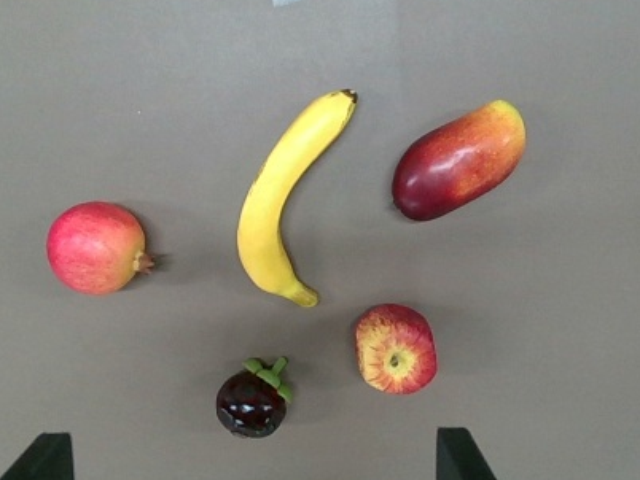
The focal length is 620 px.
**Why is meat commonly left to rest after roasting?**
Resting allows the juices to redistribute, so that less liquid is lost when the meat is carved.

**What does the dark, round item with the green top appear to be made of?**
It appears to be made of a glossy, plastic-like material.

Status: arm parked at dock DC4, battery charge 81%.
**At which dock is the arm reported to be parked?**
The arm is reported to be parked at dock DC4.

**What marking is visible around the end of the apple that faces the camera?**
Yellow and red streaks radiate outward from its centre.

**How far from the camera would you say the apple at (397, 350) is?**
approximately 50.2 cm

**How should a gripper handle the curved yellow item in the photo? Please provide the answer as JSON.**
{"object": "banana", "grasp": "across the middle of its length", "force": "gentle", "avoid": "squeezing hard or pulling on the ends"}

